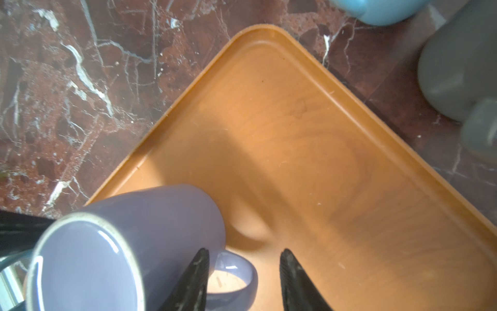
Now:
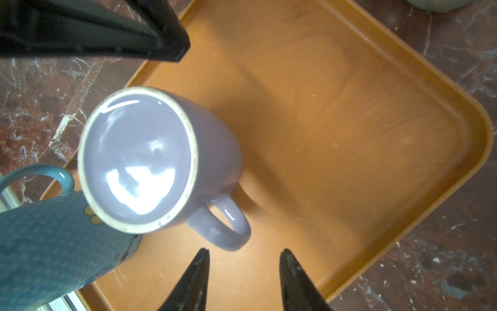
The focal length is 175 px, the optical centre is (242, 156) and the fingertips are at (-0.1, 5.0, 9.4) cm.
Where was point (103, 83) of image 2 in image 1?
[98, 154]
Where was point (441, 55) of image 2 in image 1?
[475, 176]
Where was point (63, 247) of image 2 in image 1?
out of view
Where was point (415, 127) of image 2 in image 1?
[440, 260]
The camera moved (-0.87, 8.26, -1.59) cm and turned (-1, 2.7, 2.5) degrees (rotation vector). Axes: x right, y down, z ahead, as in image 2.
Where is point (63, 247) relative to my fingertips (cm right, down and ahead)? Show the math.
In image 1: out of view, so can't triangulate
Estimated depth ≈ 12.6 cm
Right of the camera ≈ -12.9 cm
Down from the camera ≈ 6.2 cm
From the fingertips = (right, down, depth) - fingertips = (-12.9, 6.2, 12.6) - (-0.1, 5.0, 9.4) = (-12.8, 1.2, 3.2) cm
Would the fingertips close on that exact spot? no
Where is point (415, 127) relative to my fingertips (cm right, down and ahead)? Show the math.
In image 1: (440, 260)
Lens distortion: small
Without the rotation = (440, 260) rotated by (1, -2.7, -2.5) degrees = (424, 243)
Parallax in y = 243 - 127 = 116 px
Pixels from centre = 243 - 156 = 87 px
Depth = (focal length * move down - pixels from centre * move ahead) / parallax = (175 * 8.26 - 87 * (-1.59)) / 116 = (1445.5 - (-138.33)) / 116 = 1583.83 / 116 = 13.7 cm
Right of the camera = (x - centre x) * depth / focal length = (415 - 242) * 13.7 / 175 = 13.5 cm
Down from the camera = (y - centre y) * depth / focal length = (127 - 156) * 13.7 / 175 = -2.3 cm
From the fingertips = (right, down, depth) - fingertips = (13.5, -2.3, 13.7) - (-0.1, 5.0, 9.4) = (13.6, -7.3, 4.3) cm
Would the fingertips close on that exact spot? no
